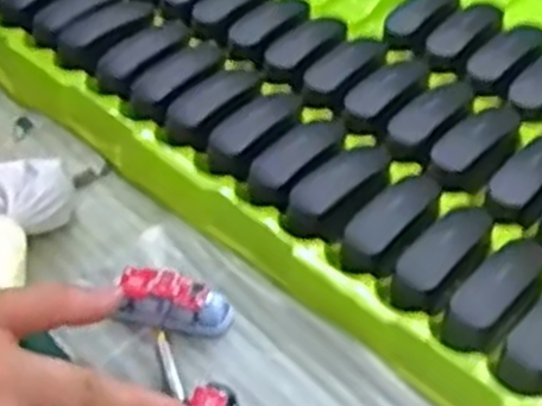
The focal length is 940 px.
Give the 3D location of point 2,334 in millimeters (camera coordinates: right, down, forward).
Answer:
(-111, 54, 395)

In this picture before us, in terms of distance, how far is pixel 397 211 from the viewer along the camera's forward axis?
0.45 metres

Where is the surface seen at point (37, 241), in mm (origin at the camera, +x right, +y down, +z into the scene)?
(-120, 19, 486)

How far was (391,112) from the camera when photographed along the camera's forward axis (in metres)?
0.51

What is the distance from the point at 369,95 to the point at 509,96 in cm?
7.8

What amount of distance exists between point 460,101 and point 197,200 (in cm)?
15.7

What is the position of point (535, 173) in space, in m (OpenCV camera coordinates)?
(0.132, -0.015, 0.467)

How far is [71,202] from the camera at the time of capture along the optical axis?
509 millimetres

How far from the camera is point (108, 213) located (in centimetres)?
50.7

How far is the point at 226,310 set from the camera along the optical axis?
453mm

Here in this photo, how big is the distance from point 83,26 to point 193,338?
0.688 ft

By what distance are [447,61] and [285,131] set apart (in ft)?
0.38

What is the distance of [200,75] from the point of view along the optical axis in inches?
20.65

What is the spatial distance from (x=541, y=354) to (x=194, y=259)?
6.72 inches

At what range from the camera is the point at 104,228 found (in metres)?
0.50

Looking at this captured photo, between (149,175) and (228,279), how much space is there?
82 millimetres

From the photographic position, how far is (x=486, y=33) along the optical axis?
0.55m

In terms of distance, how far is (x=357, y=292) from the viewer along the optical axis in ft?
1.42
